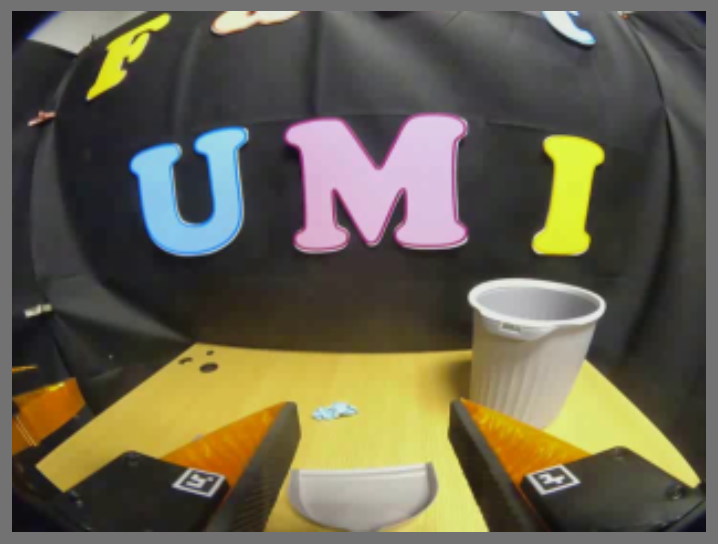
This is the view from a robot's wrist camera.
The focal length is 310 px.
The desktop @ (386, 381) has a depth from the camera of 23.9 in.
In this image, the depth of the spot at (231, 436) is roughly 4.0 in.
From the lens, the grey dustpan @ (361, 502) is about 11.3 in away.
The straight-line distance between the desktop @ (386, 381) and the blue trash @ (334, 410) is 6.3 in.
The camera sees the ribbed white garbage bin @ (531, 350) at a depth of 13.5 in.
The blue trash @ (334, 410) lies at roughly 19.1 in from the camera.
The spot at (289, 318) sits 27.5 in from the camera.
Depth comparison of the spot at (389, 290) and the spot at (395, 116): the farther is the spot at (389, 290).
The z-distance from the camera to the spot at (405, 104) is 19.6 in.
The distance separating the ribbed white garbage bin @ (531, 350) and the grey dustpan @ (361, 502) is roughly 12.5 in.
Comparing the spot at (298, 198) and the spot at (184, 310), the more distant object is the spot at (184, 310).
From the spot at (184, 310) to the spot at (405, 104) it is 29.1 in.
